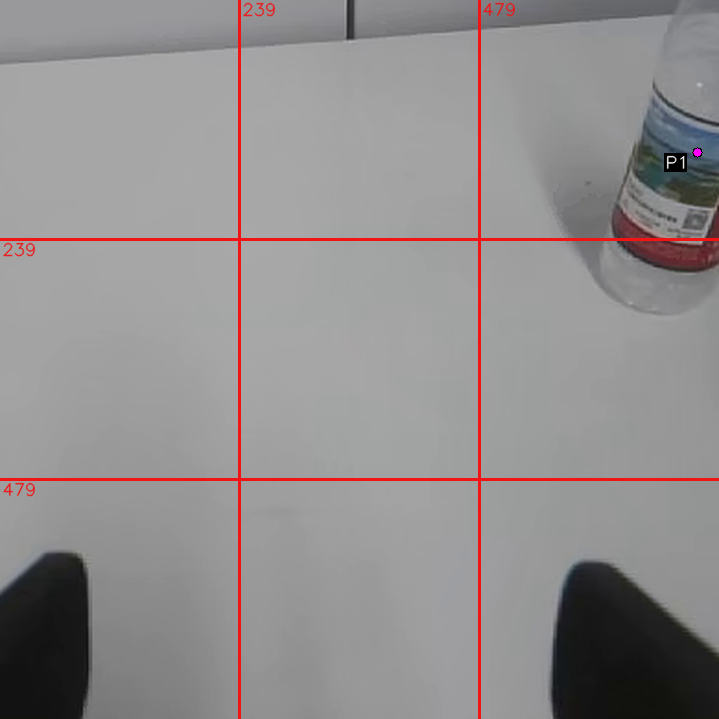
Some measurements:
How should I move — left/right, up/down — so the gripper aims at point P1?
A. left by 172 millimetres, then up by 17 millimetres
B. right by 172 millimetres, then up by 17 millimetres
B
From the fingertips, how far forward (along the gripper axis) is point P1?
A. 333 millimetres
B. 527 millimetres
A
